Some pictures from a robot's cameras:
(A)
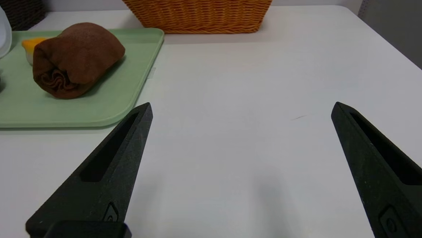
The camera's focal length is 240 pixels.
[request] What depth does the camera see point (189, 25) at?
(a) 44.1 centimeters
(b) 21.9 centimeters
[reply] a
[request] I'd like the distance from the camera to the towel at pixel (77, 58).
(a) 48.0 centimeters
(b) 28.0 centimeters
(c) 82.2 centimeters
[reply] b
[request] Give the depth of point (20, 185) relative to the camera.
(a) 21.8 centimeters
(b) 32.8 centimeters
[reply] a
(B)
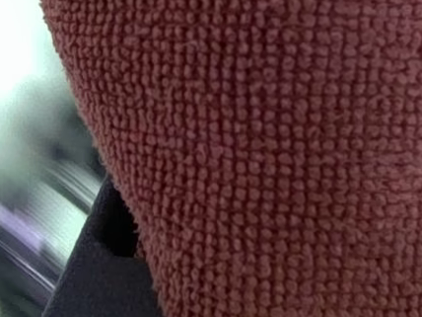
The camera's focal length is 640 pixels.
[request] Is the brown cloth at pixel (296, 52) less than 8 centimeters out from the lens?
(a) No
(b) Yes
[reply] b
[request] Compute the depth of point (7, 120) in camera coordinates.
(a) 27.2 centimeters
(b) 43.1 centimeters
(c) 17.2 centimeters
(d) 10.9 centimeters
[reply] a
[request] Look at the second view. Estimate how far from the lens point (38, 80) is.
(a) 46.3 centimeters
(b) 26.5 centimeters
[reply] b
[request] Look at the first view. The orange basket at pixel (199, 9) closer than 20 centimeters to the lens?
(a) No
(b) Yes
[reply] a
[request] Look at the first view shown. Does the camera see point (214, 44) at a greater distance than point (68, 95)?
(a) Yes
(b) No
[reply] a
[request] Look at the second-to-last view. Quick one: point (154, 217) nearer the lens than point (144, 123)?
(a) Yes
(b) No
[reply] b
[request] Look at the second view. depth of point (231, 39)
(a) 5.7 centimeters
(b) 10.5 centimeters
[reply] a
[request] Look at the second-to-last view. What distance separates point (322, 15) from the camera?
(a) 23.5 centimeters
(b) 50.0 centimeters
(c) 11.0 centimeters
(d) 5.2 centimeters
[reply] b
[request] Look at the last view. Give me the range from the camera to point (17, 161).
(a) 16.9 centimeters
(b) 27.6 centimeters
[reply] b
